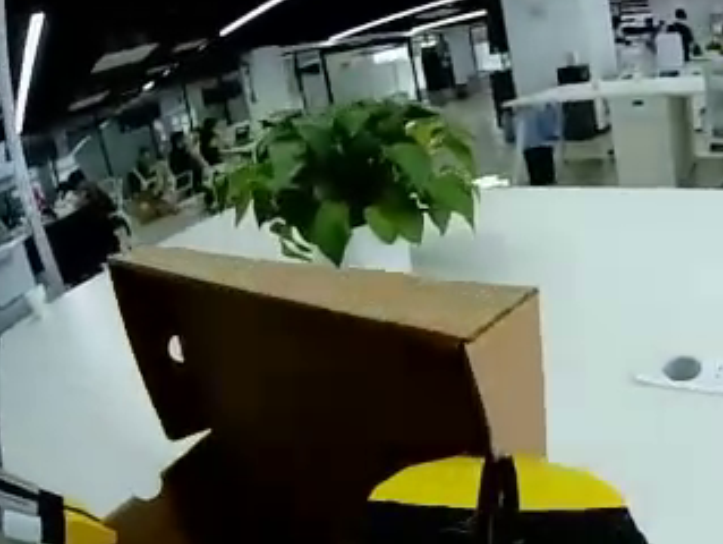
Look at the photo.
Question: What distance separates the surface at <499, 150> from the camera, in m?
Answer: approximately 4.650 m

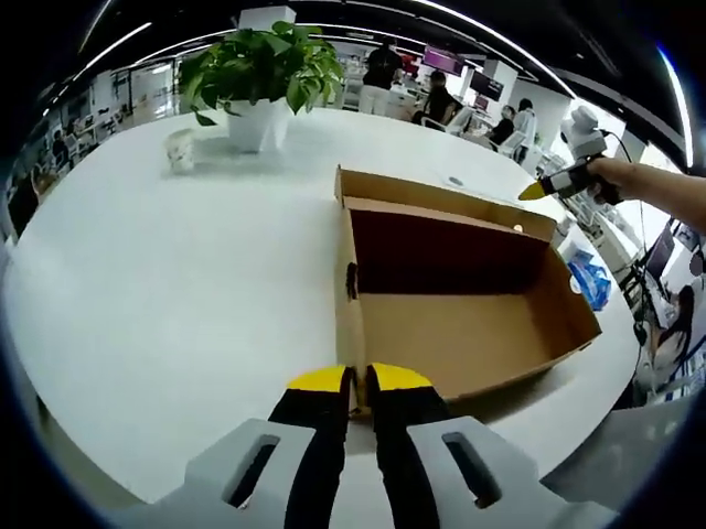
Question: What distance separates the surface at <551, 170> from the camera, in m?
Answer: approximately 3.203 m

